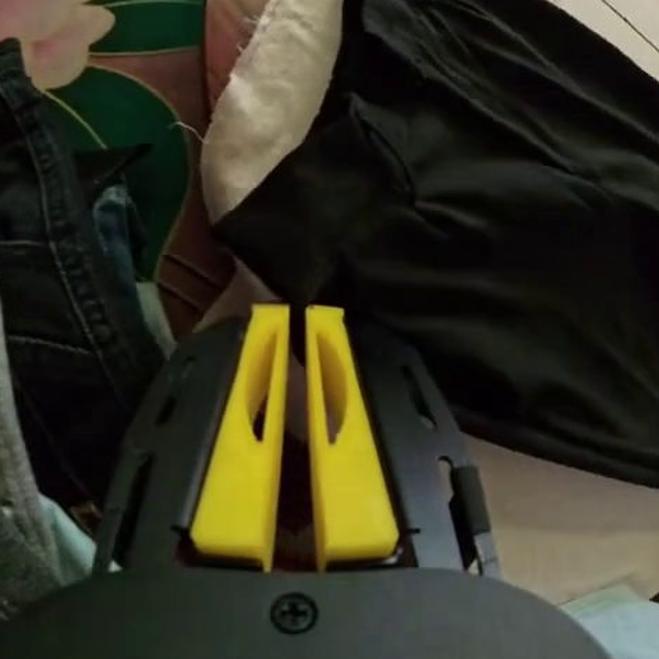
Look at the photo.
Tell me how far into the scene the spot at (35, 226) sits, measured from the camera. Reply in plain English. The camera sees the spot at (35, 226) at a depth of 6.6 in.
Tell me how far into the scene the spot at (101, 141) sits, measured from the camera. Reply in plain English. The camera sees the spot at (101, 141) at a depth of 12.6 in.
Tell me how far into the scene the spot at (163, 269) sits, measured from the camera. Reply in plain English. The camera sees the spot at (163, 269) at a depth of 13.3 in.
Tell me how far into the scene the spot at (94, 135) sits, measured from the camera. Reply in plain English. The camera sees the spot at (94, 135) at a depth of 12.6 in.
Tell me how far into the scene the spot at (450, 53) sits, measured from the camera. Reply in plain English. The camera sees the spot at (450, 53) at a depth of 12.4 in.
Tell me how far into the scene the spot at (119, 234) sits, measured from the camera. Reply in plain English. The camera sees the spot at (119, 234) at a depth of 10.2 in.
